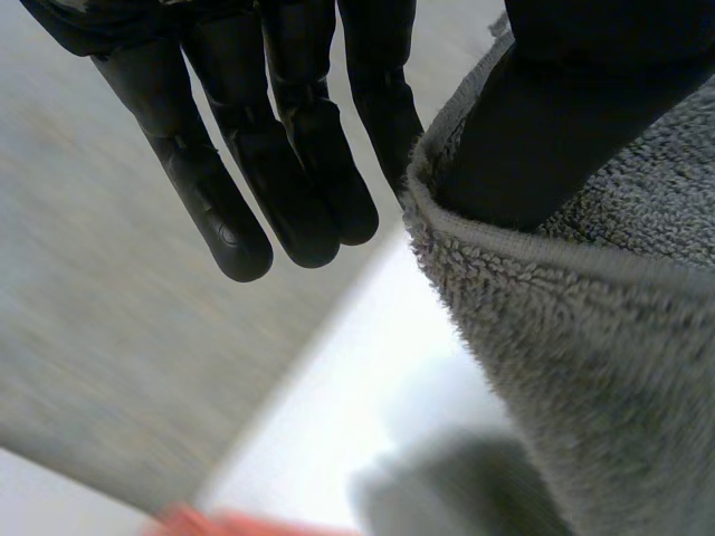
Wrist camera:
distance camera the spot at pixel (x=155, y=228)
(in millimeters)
I'd estimate 528mm.
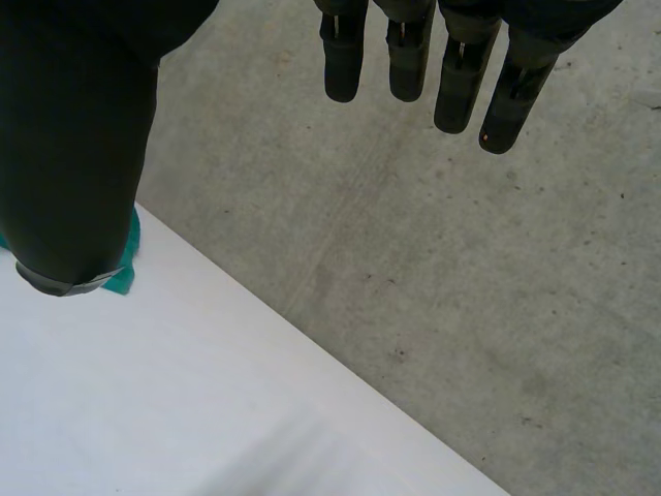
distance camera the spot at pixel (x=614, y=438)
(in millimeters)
I'd estimate 552mm.
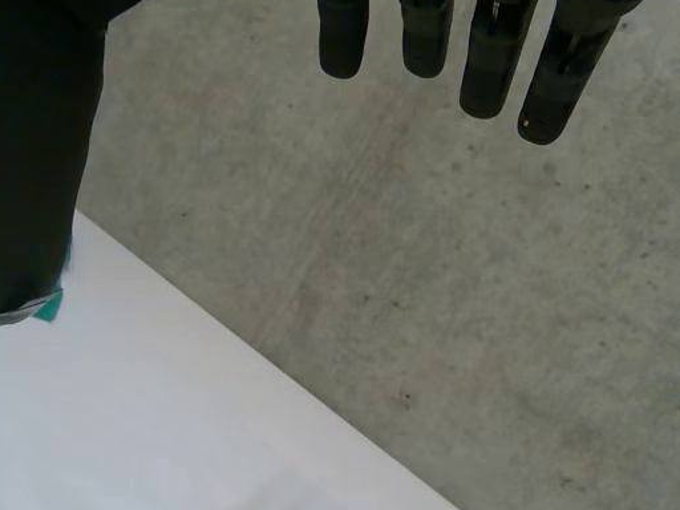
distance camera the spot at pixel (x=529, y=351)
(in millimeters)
I'd estimate 621mm.
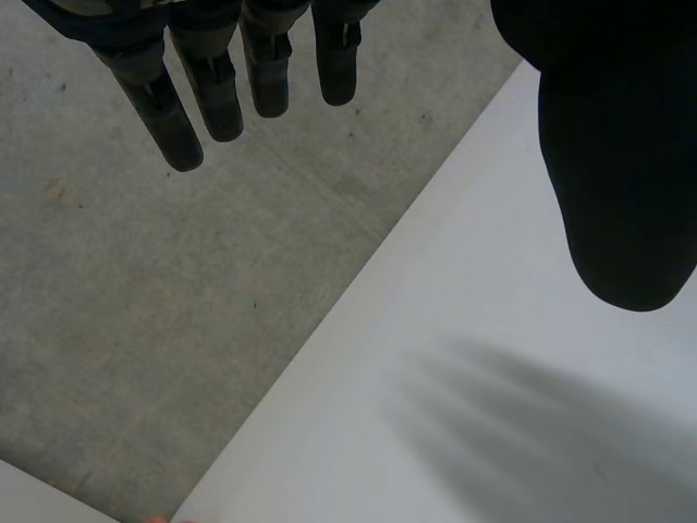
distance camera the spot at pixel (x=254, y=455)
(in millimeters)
I'd estimate 535mm.
